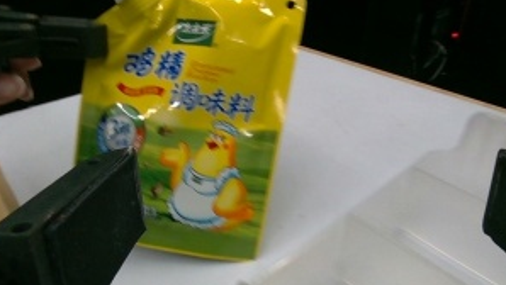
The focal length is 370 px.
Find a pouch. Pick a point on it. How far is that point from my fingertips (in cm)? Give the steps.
Where the fingertips would meet: at (308, 168), depth ≈ 11.2 cm
Pouch: at (192, 114), depth ≈ 25.5 cm
Forward = object depth - fingertip depth = 25.5 - 11.2 = 14.3 cm
Right of the fingertips ≈ -6.9 cm
Down from the fingertips ≈ -2.9 cm
Distance = √(forward² + right² + down²) = √(14.3² + (-6.9)² + (-2.9)²) = 16.1 cm
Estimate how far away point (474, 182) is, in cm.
29.4
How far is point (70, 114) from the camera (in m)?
0.478
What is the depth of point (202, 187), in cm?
25.9
